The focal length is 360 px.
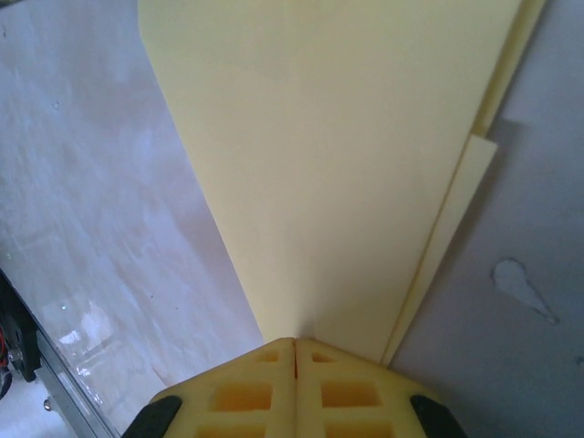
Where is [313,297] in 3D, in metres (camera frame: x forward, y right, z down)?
(0.085, 0.005, 0.018)

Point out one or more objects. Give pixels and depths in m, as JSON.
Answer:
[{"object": "folded paper", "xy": [347, 155], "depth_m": 0.071}]

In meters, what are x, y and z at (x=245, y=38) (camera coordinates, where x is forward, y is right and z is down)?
(0.081, -0.010, -0.042)

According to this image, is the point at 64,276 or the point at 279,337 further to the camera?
the point at 64,276

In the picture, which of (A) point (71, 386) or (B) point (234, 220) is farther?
(A) point (71, 386)

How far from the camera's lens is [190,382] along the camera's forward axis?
6.9cm

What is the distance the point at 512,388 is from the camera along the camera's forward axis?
6.2cm

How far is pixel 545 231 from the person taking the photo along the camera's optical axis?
0.054m

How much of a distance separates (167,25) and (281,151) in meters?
0.051

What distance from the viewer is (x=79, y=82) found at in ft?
0.444

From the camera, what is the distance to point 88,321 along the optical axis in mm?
193

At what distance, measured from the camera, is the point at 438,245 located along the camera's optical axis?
6.4cm

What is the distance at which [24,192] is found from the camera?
0.697 feet

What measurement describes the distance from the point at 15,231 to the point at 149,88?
0.688 ft

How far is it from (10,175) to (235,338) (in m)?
0.204

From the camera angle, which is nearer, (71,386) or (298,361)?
(298,361)

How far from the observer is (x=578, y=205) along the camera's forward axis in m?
0.051
